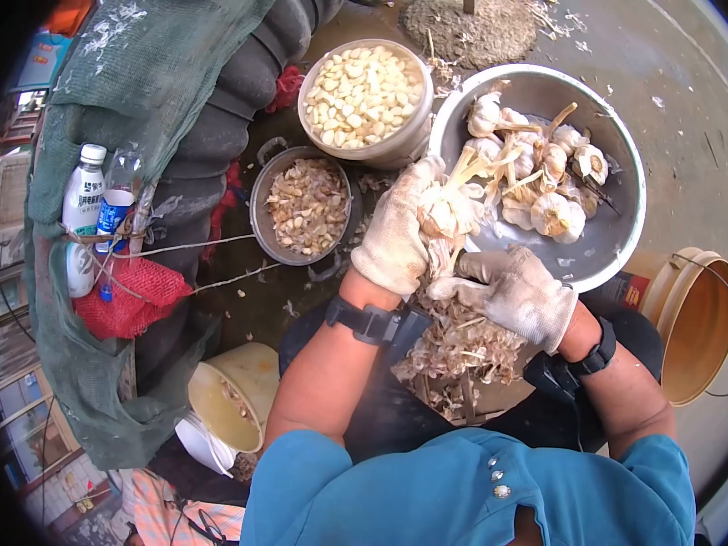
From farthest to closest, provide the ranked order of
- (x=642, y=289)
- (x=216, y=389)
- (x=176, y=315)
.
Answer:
(x=216, y=389) > (x=176, y=315) > (x=642, y=289)

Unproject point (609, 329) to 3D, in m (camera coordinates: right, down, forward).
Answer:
(0.238, 0.055, 0.190)

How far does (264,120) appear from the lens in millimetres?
787

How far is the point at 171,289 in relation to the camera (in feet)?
1.091

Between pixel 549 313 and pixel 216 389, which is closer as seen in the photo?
pixel 549 313

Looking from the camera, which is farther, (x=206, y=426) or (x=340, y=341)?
(x=206, y=426)

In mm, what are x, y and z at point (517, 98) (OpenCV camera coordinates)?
(216, -257, 302)

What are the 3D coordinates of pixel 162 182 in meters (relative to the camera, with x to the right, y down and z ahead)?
(-0.330, -0.146, 0.348)

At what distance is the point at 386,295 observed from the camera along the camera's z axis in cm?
26.0

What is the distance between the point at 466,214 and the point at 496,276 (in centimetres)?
6.1

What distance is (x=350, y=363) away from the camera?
260 mm

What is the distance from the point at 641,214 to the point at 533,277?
0.763 ft

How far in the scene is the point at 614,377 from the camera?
174 mm

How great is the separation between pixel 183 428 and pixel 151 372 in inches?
17.78

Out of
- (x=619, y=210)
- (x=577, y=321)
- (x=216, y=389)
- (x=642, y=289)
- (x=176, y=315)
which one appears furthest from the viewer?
(x=216, y=389)

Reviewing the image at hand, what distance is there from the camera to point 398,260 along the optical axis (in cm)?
24.0

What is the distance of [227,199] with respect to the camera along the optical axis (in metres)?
0.821

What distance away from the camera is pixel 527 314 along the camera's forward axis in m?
0.210

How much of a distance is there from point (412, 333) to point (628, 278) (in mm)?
525

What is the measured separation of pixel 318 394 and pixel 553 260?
1.182 feet

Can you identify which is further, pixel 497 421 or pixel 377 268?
pixel 497 421

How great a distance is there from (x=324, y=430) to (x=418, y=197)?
252 millimetres

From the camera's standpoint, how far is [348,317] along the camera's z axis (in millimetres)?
255
